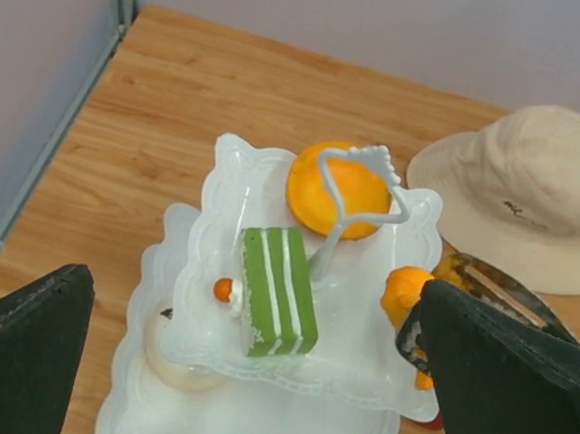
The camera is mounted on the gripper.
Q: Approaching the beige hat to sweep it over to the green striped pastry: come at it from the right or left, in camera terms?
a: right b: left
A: a
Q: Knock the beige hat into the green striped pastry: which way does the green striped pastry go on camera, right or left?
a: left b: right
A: a
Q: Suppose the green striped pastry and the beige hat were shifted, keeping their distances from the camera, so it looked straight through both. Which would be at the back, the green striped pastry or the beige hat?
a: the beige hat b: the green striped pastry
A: a
